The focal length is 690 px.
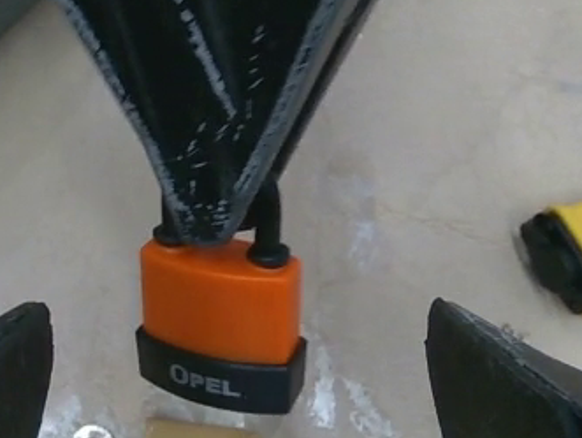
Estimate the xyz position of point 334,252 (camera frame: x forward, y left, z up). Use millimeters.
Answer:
(311, -19, -15)

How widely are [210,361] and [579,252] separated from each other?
0.188 meters

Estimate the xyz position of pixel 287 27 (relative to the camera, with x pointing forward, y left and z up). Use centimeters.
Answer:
(13.3, 0.1, 3.6)

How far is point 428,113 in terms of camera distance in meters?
0.336

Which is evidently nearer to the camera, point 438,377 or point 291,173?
point 438,377

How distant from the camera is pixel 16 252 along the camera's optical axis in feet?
0.952

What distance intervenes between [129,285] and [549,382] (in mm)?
221

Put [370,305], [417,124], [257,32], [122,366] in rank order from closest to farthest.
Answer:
[257,32], [122,366], [370,305], [417,124]

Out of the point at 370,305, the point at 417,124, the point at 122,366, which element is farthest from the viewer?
the point at 417,124

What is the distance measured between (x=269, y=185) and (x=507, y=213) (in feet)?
0.648

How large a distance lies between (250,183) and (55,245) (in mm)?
170

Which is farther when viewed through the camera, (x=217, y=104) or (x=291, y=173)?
(x=291, y=173)

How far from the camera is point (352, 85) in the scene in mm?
334

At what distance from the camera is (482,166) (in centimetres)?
33.3

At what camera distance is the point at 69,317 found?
286mm

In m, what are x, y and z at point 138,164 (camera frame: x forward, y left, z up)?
(0.309, 0.069, 0.024)

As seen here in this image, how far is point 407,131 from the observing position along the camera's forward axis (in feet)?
1.090

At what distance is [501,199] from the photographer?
33.0 centimetres

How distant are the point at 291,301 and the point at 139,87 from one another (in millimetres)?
63

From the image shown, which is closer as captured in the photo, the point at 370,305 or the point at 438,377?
the point at 438,377

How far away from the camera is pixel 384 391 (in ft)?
0.979

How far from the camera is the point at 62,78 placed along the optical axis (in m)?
0.314

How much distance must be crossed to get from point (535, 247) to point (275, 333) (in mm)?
180
